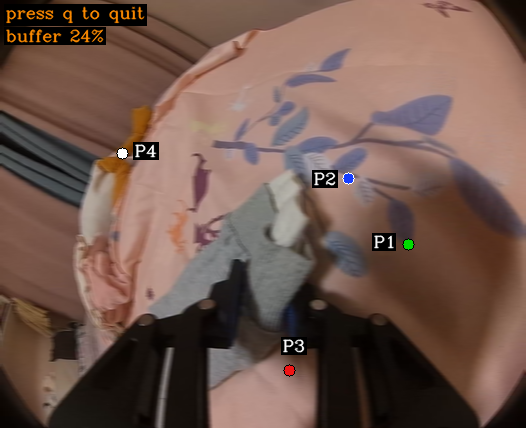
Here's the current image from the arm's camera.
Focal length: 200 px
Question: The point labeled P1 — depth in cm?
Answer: approx. 9.7 cm

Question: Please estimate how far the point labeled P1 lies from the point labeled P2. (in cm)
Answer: approx. 6.6 cm

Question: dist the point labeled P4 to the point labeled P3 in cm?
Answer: approx. 92.9 cm

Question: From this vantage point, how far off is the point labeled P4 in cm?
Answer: approx. 68.5 cm

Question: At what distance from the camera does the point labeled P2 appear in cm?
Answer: approx. 13.9 cm

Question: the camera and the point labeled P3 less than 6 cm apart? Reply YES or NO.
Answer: NO

